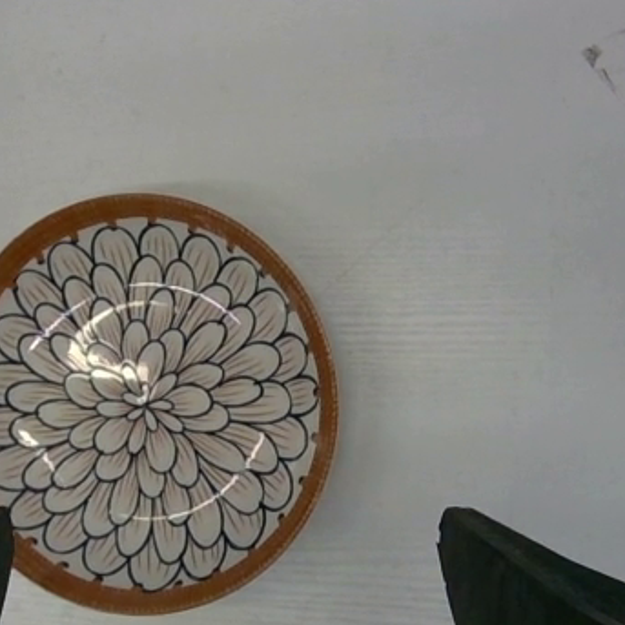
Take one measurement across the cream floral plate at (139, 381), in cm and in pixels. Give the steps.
Actual size ≈ 19.7 cm
Edge pixels: (140, 195), (140, 613)
Apparent size = 613 − 195 = 418 px
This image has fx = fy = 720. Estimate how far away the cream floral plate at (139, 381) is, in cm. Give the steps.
Distance = focal length × actual size / apparent size = 720 × 19.7 / 418 = 33.9 cm
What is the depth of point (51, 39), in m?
0.381
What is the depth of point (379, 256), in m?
0.347
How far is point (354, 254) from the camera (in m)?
0.349
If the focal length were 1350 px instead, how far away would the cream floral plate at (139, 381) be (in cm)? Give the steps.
Distance = focal length × actual size / apparent size = 1350 × 19.7 / 418 = 63.6 cm
